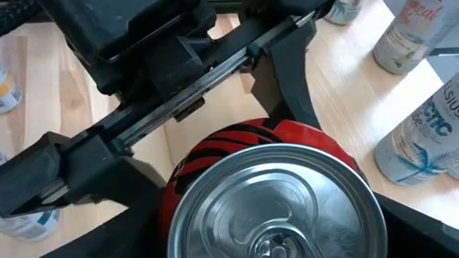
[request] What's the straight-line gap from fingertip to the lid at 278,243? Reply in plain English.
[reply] The separation between the fingertips and the lid at 278,243 measures 3.4cm.
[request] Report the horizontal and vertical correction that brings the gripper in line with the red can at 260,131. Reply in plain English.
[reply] The in-plane displacement between the gripper axis and the red can at 260,131 amounts to 0.5cm left and 3.1cm up.
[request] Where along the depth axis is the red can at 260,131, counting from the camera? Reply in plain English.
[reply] The distance between the camera and the red can at 260,131 comes out to 8.6cm.
